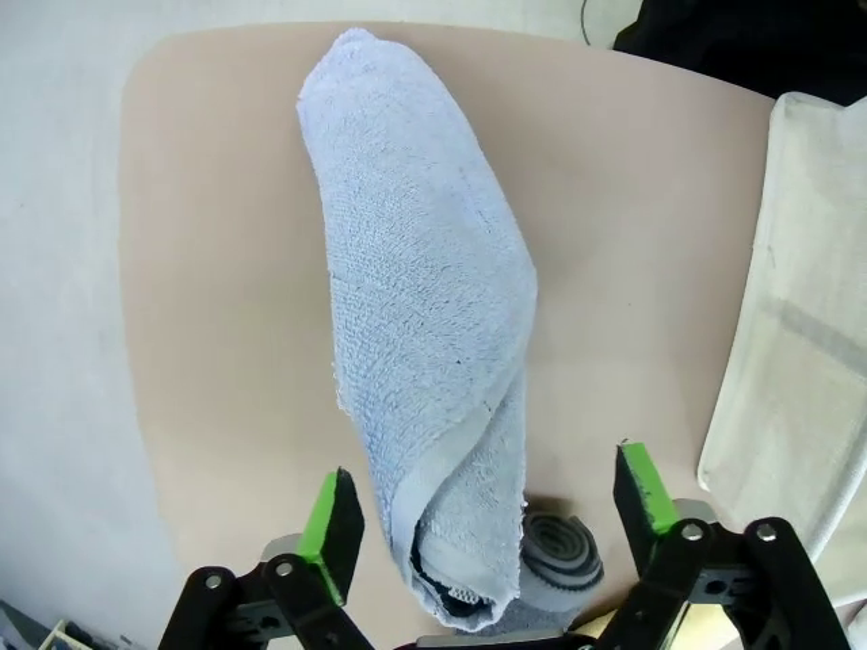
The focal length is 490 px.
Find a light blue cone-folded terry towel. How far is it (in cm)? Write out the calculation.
Position in the image: (431, 271)
Edge pixels: (334, 341), (533, 313)
Span in the image = √((533 − 334)² + (341 − 313)²) = 201 px
True span ≈ 6.3 cm
Distance from the camera = focal length × true span ÷ span in the image = 490 × 6.3 ÷ 201 = 15.4 cm
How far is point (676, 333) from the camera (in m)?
0.28
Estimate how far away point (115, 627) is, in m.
1.92
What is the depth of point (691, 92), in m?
0.23
